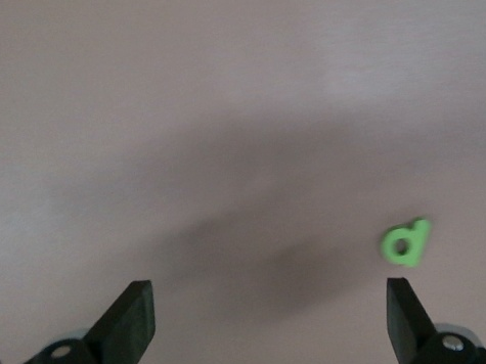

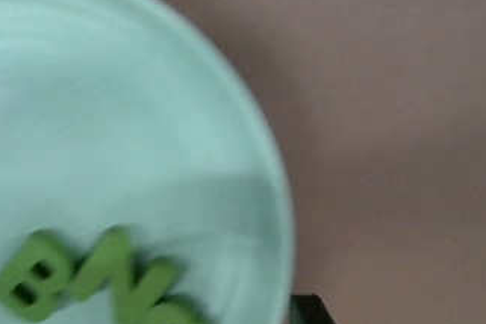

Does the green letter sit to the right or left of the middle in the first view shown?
Right
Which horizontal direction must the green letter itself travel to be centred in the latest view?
Right
